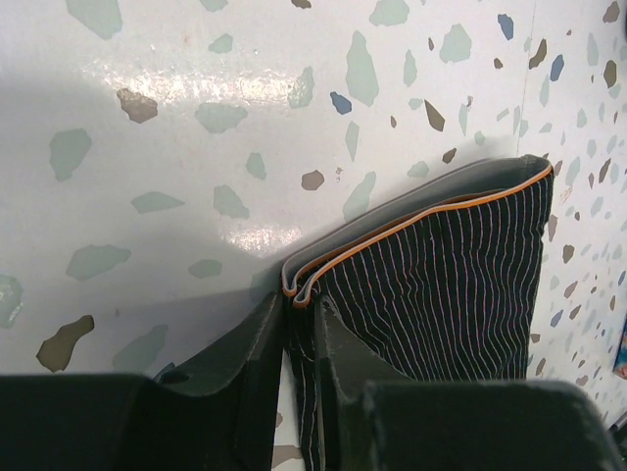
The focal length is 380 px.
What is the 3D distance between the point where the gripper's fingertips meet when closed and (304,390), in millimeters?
41

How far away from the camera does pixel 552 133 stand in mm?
237

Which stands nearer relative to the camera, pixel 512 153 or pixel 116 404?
pixel 116 404

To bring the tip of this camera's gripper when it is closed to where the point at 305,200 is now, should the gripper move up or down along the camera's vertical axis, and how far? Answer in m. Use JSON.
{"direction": "up", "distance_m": 0.039}

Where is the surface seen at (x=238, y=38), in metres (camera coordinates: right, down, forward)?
(-0.026, -0.064, 0.122)

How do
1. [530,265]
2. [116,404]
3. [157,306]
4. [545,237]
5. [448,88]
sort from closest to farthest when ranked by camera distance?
1. [116,404]
2. [157,306]
3. [448,88]
4. [530,265]
5. [545,237]

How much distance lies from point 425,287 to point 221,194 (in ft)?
0.348

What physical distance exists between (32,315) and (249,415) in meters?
0.082

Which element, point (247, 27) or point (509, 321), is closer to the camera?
point (247, 27)

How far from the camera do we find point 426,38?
16.4cm

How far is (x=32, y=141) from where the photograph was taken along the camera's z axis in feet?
0.327

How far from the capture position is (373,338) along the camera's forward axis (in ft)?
0.574

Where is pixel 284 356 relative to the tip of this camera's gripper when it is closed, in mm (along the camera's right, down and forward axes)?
(-6, 24, 7)

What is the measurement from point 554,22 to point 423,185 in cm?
12.8

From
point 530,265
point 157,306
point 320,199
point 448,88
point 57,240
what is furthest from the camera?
point 530,265

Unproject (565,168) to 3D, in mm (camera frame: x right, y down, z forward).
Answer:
(167, -48, 257)

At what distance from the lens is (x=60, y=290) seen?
0.111 meters

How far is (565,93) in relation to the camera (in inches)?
9.23

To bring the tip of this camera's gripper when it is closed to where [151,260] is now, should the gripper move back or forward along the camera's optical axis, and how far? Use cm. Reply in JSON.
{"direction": "back", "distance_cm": 2.5}

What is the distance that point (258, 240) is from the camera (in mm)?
143

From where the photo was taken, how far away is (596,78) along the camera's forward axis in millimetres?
250

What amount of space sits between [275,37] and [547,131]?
0.613 ft

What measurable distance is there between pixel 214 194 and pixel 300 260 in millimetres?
43

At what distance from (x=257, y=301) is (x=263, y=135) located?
63mm

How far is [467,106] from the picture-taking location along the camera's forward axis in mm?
188

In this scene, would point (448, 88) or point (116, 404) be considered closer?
point (116, 404)

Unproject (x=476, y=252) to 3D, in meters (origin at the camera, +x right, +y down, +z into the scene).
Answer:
(0.077, 0.007, 0.187)
